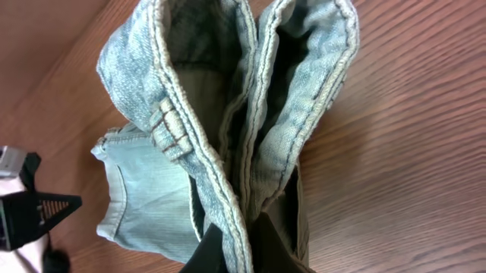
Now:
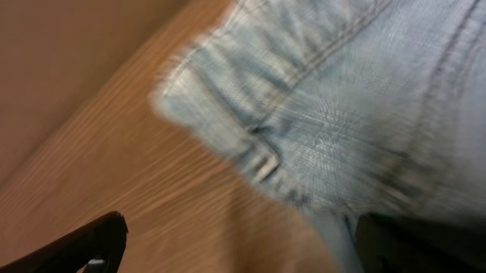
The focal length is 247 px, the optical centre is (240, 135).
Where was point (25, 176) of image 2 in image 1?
[105, 19]
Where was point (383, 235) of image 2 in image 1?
on the gripper
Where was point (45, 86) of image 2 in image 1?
out of view
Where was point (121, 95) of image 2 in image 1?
out of view
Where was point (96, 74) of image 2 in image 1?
out of view
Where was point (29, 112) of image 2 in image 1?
out of view
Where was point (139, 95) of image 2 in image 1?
out of view
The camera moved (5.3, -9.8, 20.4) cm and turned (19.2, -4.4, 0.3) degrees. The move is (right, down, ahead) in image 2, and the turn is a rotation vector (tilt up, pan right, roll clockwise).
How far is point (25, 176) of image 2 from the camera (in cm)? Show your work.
In image 1: (105, 19)
Lens distortion: small
Without the rotation = (105, 19) rotated by (-19.2, 4.4, -0.3) degrees = (139, 112)
Parallax in x = 139 - 25 = 114 px
Pixels from centre = 139 - 240 = -101 px
Depth = (focal length * move right - pixels from centre * move ahead) / parallax = (247 * 5.3 - (-101) * 20.4) / 114 = (1309.1 - (-2060.4)) / 114 = 3369.5 / 114 = 29.6 cm
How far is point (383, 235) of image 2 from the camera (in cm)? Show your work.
In image 1: it moves with the camera, so can't triangulate
Estimated depth ≈ 7.8 cm
